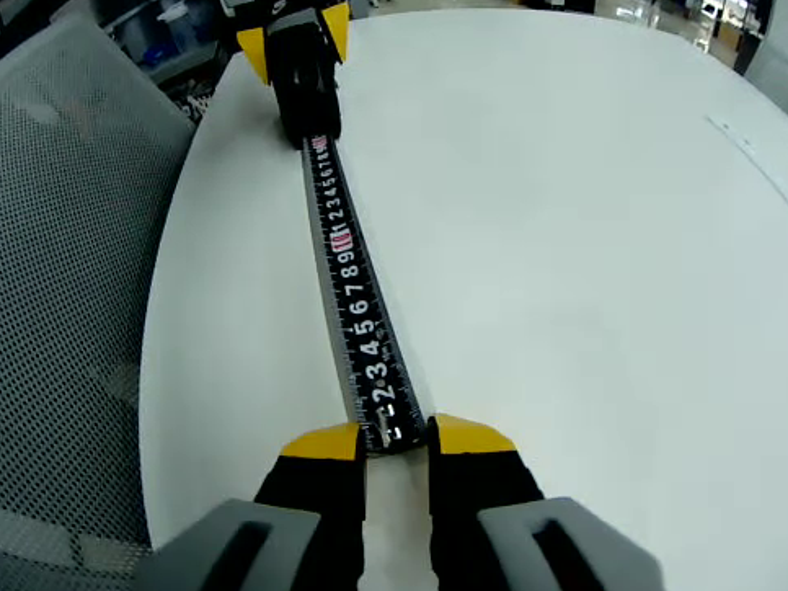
Before I do anything, I need to know how wide the black tape measure near (379, 389) is.
Answer: 27 mm.
How far into the scene is the black tape measure near (379, 389), counting from the camera?
Answer: 122 mm.
